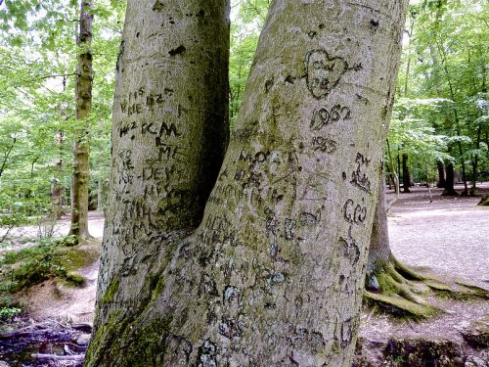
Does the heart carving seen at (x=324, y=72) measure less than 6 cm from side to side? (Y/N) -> N
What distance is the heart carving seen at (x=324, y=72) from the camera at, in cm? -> ~143.1 cm
